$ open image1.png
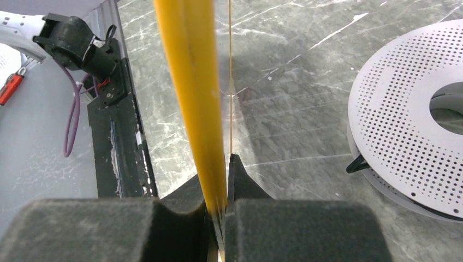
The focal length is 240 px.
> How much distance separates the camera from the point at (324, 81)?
about 35.0 cm
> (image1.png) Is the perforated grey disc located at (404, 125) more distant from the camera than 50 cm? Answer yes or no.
no
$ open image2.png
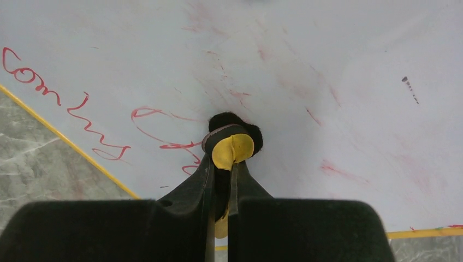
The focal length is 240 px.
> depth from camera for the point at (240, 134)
about 12.6 cm
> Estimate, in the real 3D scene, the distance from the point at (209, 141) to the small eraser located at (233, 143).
about 1.3 cm
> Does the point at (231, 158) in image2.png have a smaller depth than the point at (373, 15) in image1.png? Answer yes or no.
yes
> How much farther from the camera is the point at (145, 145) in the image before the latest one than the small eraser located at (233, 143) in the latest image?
32.4 cm
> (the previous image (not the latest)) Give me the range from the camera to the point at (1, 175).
about 60.5 cm
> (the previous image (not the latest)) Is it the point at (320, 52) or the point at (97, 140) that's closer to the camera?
the point at (320, 52)
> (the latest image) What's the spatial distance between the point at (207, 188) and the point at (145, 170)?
about 13.1 cm
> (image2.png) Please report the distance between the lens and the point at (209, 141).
about 12.6 cm
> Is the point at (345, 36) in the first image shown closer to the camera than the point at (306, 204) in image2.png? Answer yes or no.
no
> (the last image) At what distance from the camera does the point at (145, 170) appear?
about 20.8 cm
